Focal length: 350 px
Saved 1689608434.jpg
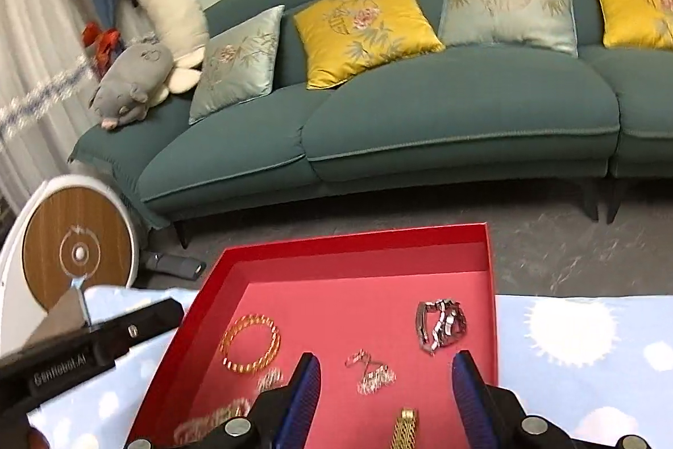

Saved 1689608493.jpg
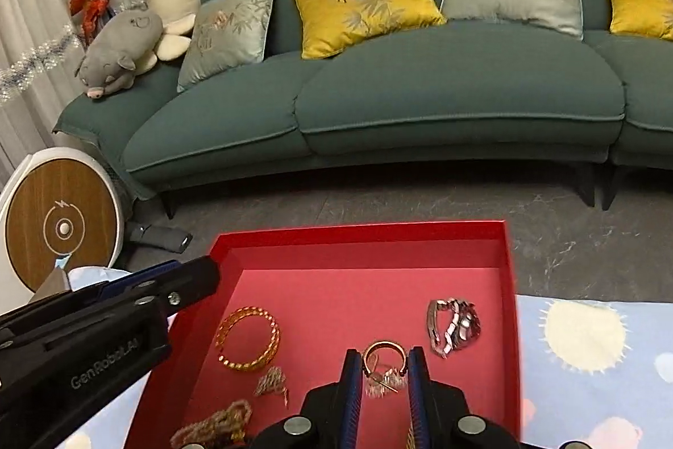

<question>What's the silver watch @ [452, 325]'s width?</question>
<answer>~0.036 meters.</answer>
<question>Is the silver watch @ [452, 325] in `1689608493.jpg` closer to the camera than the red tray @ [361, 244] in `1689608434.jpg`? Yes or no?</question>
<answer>Yes.</answer>
